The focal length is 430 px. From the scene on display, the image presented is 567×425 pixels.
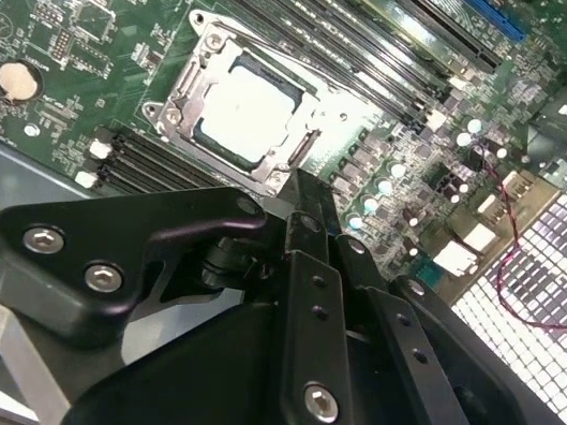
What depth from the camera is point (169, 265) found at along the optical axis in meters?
0.095

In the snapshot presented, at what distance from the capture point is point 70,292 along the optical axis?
65 mm

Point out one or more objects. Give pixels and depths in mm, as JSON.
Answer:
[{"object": "cpu", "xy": [252, 113], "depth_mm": 237}]

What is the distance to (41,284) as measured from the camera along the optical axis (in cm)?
6.5

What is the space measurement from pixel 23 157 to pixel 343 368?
249mm

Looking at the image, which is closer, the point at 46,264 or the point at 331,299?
the point at 46,264

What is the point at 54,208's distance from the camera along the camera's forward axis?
0.078 meters

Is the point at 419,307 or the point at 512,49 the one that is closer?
the point at 419,307

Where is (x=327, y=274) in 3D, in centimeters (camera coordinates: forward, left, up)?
(9.7, -1.0, -1.4)

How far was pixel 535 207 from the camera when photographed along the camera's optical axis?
0.244 metres

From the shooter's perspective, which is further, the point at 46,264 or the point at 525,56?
the point at 525,56

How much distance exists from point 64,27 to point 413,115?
195 millimetres

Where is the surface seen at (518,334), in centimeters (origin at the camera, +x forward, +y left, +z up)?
(21.5, -11.9, -6.2)

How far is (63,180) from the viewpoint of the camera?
253 millimetres

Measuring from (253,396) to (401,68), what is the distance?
0.700 feet

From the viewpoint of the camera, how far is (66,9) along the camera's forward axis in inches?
8.57

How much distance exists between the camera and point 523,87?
0.810 ft

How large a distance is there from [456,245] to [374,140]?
0.080 metres
